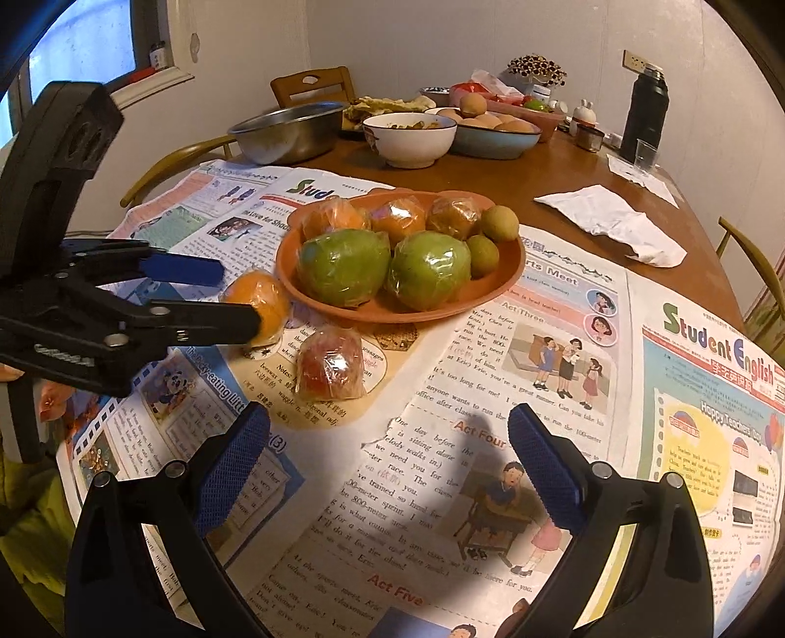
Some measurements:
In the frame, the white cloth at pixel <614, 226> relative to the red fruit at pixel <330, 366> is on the right.
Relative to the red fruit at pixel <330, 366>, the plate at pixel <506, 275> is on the right in the image.
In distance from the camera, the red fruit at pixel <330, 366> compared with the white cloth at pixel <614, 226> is closer.
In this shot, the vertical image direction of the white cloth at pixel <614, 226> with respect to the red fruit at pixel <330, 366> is up.
